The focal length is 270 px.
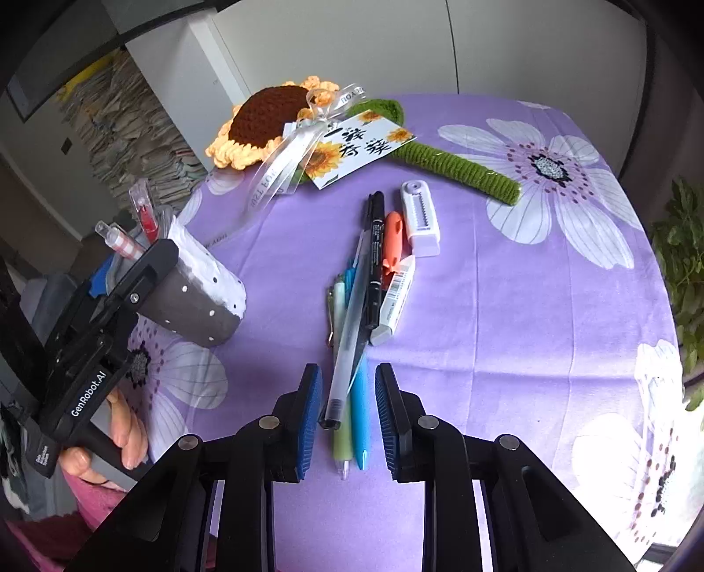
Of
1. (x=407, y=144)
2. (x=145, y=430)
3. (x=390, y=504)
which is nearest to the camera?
(x=390, y=504)

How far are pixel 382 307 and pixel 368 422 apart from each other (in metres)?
0.069

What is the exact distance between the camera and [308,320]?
0.189m

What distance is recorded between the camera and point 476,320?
6.26 inches

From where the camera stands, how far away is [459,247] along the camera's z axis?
187 mm

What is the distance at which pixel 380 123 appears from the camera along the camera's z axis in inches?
9.47

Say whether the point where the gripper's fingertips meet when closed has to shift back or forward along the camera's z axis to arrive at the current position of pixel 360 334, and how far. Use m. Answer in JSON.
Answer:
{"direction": "forward", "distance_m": 0.031}

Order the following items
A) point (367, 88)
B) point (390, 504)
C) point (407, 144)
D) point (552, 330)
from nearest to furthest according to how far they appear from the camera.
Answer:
point (390, 504) → point (552, 330) → point (407, 144) → point (367, 88)

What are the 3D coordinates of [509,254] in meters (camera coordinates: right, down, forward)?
(0.118, -0.035, 0.174)

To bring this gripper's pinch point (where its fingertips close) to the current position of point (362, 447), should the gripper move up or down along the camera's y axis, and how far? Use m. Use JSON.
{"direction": "down", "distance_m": 0.046}

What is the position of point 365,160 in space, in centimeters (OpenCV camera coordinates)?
(1.4, -12.8, 22.4)

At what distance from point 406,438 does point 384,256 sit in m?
0.124

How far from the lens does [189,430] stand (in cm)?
16.9

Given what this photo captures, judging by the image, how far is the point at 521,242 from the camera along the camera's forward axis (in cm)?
17.6

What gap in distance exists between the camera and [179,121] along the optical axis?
0.546 m

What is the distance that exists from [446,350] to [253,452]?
126 mm

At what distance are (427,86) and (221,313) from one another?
25.06 inches

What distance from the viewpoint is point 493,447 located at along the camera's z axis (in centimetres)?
6.7

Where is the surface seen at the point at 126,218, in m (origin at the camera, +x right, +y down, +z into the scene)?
(-1.513, -0.560, 1.304)

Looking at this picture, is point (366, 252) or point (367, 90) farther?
point (367, 90)

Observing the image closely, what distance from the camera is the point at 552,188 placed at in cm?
19.2

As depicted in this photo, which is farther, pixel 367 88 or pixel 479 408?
pixel 367 88

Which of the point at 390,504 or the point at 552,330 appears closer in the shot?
the point at 390,504

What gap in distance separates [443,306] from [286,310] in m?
0.112

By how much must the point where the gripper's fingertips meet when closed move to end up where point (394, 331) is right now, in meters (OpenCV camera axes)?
(0.025, -0.018, 0.030)

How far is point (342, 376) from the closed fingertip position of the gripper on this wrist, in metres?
0.023

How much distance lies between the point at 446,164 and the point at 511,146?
0.113m
